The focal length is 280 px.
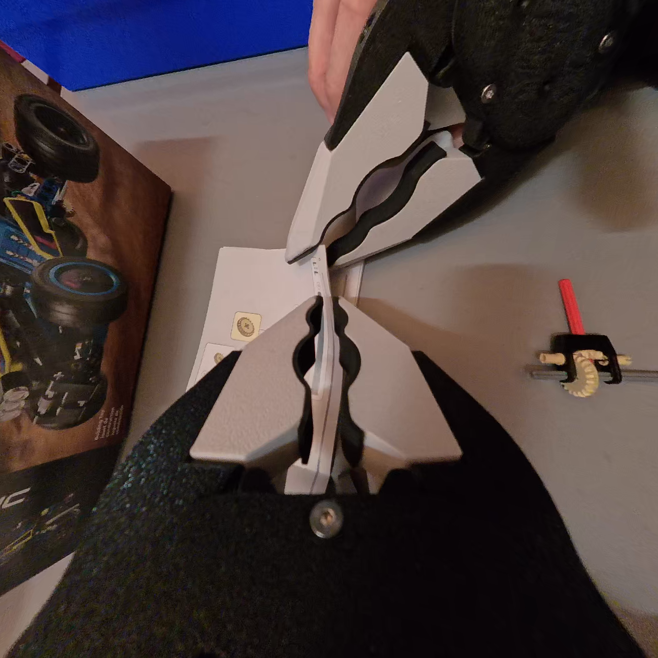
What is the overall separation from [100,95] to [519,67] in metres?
0.335

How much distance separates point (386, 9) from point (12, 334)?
20.2 cm

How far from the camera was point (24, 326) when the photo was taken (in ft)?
0.442

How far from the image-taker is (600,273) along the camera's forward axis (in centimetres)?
14.8

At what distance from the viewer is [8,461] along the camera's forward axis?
0.441 feet

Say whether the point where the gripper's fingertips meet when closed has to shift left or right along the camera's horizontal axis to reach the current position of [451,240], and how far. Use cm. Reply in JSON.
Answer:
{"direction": "right", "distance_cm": 7.4}

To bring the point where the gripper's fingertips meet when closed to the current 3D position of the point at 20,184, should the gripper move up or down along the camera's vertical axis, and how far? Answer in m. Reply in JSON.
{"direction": "up", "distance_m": 0.053}

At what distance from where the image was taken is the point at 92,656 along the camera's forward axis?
36mm

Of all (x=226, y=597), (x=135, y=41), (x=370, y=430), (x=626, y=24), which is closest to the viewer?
(x=226, y=597)

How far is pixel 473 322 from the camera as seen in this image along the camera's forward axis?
159 mm

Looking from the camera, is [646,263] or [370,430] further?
[646,263]

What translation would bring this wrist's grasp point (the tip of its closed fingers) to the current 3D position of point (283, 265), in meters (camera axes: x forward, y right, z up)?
(0.036, -0.031, 0.029)

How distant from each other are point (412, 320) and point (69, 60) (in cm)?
34.8

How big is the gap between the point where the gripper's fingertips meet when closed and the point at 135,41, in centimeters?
25.9

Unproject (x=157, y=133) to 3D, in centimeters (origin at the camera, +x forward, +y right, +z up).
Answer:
(22.9, -14.2, 16.3)

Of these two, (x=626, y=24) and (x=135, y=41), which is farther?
(x=135, y=41)

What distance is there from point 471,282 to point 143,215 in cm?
22.0

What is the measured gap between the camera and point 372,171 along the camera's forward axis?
0.124m

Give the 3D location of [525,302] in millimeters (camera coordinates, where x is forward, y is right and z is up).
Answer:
(154, 110, 15)

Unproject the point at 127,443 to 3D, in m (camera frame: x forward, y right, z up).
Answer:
(0.197, -0.143, -0.081)

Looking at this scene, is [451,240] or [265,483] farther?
[451,240]

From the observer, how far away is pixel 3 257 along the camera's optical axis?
0.125 m

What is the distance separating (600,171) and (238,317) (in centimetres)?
23.2

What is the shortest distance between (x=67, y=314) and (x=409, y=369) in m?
0.182

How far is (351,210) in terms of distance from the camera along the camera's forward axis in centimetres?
18.4

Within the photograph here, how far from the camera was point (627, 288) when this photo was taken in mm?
145

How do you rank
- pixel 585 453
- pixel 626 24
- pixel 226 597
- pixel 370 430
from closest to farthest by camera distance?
pixel 226 597 → pixel 370 430 → pixel 626 24 → pixel 585 453
